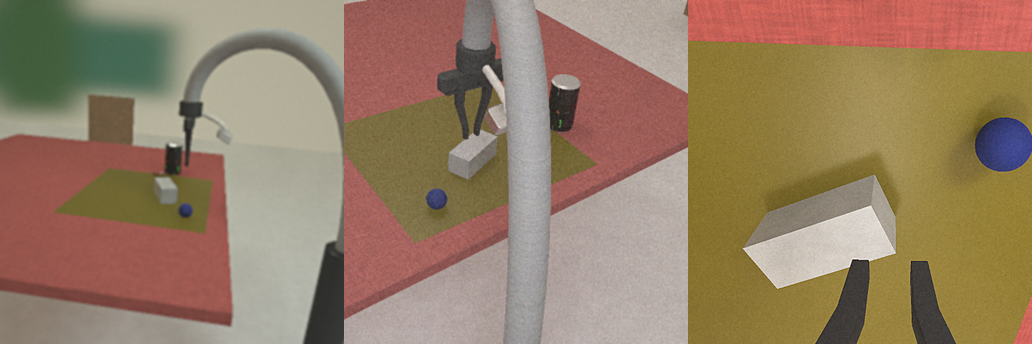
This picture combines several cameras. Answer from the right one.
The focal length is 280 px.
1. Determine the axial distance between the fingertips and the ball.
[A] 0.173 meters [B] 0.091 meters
B
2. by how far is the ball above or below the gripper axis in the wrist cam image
Up by 0.019 meters.
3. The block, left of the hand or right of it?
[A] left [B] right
A
